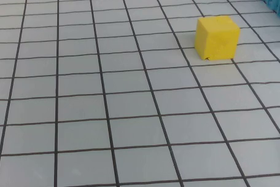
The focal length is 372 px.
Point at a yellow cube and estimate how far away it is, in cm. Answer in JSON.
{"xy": [218, 37], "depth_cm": 42.8}
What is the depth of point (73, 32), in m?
0.527
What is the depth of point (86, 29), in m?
0.530
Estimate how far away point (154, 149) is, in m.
0.338
